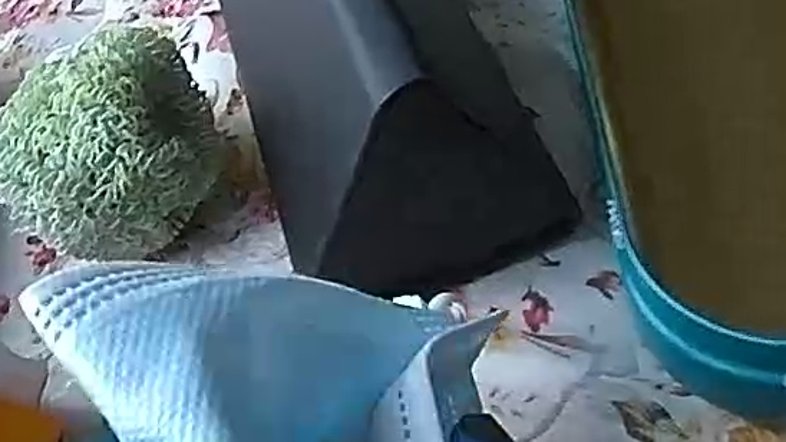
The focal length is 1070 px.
On the screen, to get to the green woolly ball, which vertical direction does the light blue face mask need to take? up
The light blue face mask is the target. Does the black case @ (412, 172) need to go farther from the camera or closer to it to reach it? Answer with one word. closer
In which direction, left or right, would the green woolly ball need to slide to be horizontally centred in this wrist-camera image? right
relative to the camera, is the green woolly ball farther or closer than the light blue face mask? farther
Against the black case @ (412, 172), is the light blue face mask positioned right or left in this shot? left
